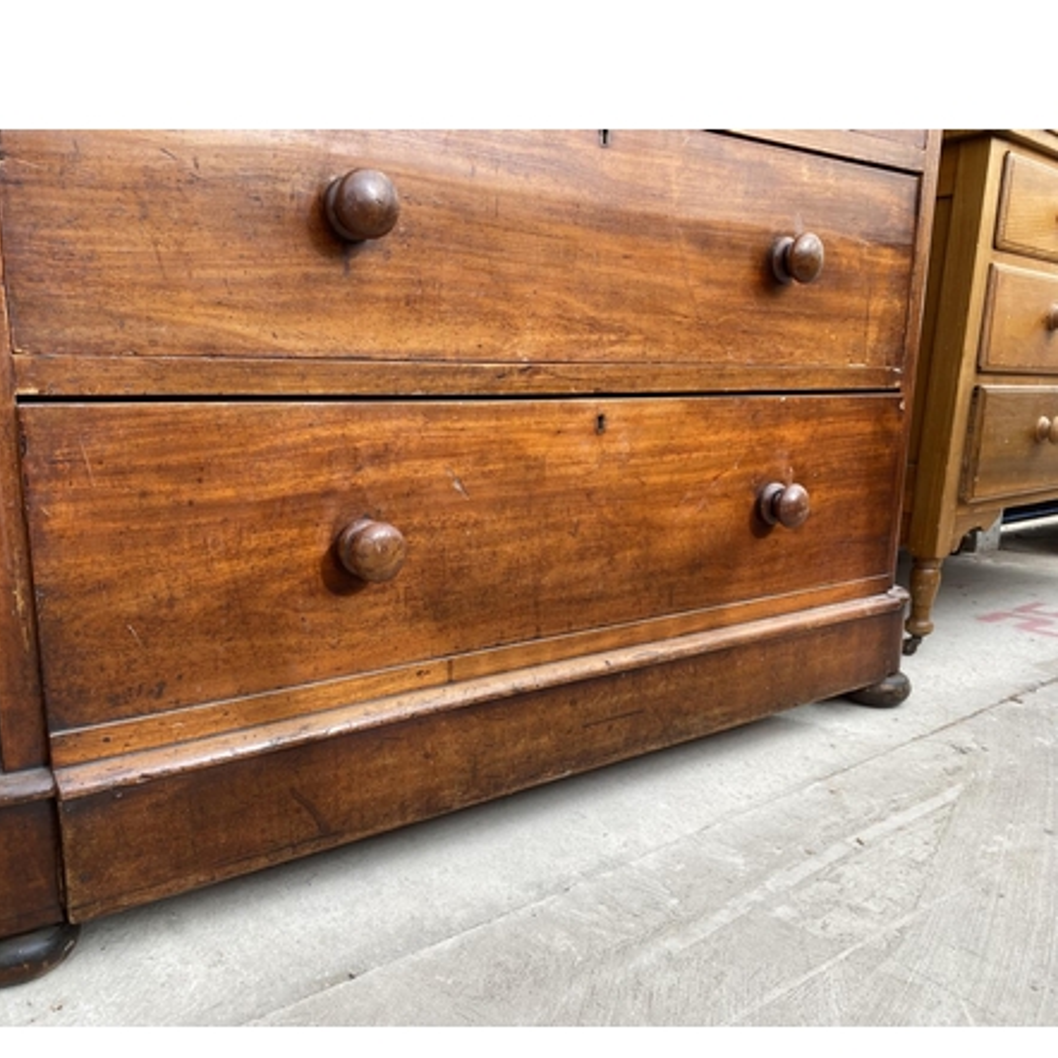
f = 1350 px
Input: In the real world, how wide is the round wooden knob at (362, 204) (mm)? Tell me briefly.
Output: Measured across, the round wooden knob at (362, 204) comes to 57mm.
